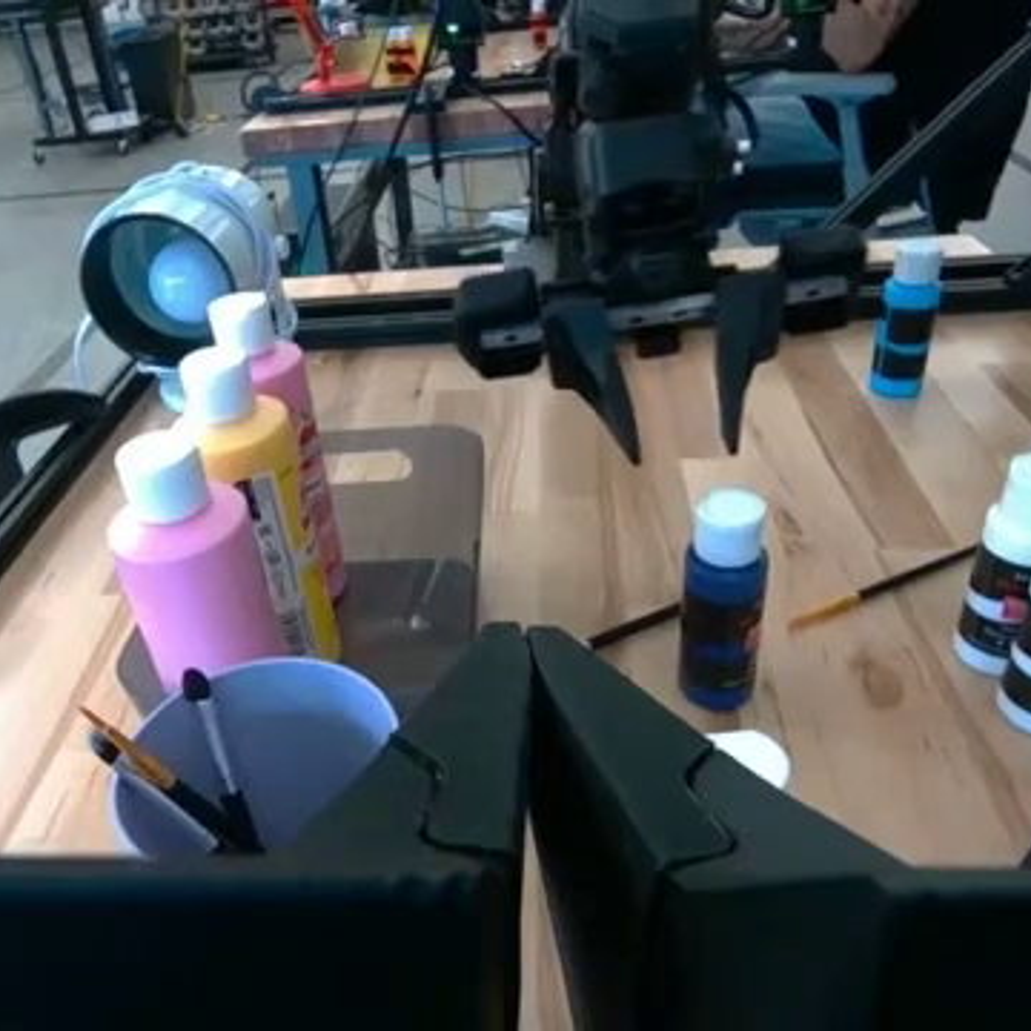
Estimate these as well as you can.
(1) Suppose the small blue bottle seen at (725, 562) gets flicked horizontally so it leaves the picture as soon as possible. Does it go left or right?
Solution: right
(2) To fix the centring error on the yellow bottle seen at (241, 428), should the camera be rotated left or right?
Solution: left
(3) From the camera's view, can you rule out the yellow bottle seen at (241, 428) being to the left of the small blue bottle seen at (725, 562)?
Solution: no
